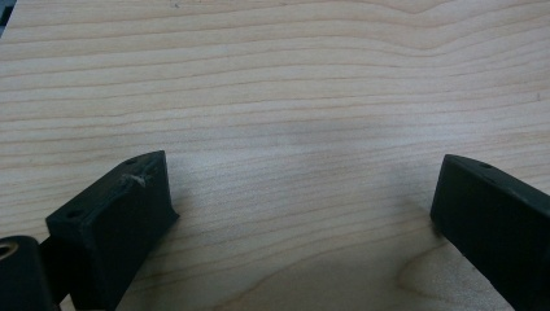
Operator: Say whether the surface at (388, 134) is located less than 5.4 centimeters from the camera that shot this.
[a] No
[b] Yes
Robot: [a] No
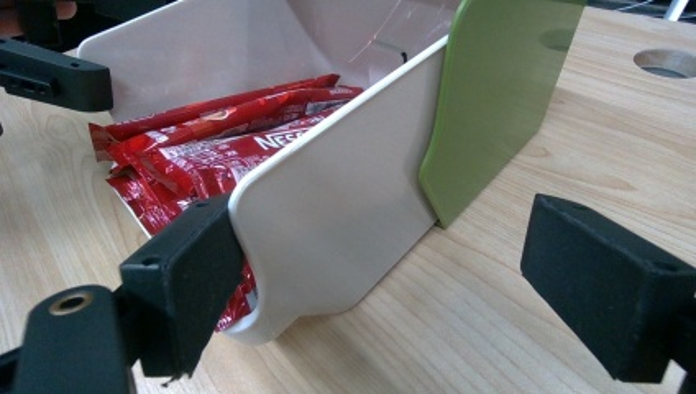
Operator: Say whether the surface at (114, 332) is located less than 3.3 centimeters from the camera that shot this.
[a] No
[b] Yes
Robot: [a] No
